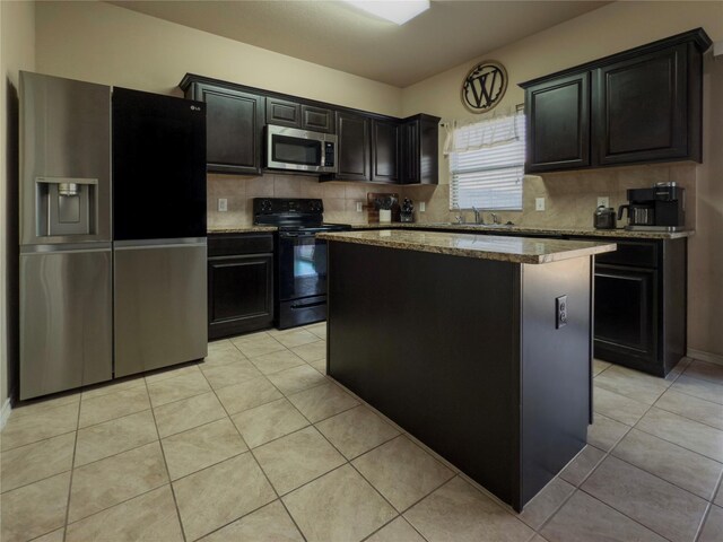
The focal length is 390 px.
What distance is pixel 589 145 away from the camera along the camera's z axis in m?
2.93

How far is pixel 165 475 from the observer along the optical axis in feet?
5.08

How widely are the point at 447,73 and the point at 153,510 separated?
4.64m

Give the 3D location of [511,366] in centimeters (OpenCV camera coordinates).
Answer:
(52, 33, 135)

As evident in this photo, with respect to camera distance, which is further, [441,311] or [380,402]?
[380,402]

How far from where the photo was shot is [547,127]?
3154mm

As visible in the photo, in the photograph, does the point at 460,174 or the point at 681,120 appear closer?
the point at 681,120

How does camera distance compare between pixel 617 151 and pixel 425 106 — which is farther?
pixel 425 106

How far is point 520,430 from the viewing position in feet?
4.40

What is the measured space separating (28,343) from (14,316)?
19 cm

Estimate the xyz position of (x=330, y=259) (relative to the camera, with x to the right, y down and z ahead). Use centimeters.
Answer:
(-19, -7, 242)

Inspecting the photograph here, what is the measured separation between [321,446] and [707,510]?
144 centimetres

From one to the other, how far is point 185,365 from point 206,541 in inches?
66.2

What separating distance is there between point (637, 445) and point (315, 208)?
11.2 ft

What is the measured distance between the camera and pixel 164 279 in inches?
101

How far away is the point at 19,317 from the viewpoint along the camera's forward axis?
2.13 meters

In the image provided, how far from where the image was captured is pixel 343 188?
4.61 m

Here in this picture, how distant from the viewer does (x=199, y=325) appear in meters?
2.73

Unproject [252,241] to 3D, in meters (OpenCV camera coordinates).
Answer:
(-0.94, -0.26, 3.38)

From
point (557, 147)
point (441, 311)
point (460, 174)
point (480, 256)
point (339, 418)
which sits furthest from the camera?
point (460, 174)

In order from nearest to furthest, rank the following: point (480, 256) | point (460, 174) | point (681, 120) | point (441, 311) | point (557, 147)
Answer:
1. point (480, 256)
2. point (441, 311)
3. point (681, 120)
4. point (557, 147)
5. point (460, 174)

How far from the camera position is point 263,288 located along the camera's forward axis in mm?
3475

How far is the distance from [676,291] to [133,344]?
11.7 ft
